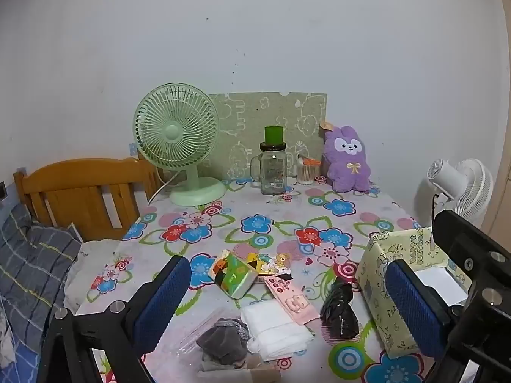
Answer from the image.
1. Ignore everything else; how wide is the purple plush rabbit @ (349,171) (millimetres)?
Around 116 millimetres across.
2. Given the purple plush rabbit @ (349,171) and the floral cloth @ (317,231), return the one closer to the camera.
Looks like the floral cloth.
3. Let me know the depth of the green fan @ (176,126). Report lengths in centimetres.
Somewhere near 45.7 centimetres.
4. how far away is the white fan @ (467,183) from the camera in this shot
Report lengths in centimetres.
The camera is 67.9 centimetres from the white fan @ (467,183).
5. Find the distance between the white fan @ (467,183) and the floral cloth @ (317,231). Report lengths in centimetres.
Around 64.1 centimetres, point to point.
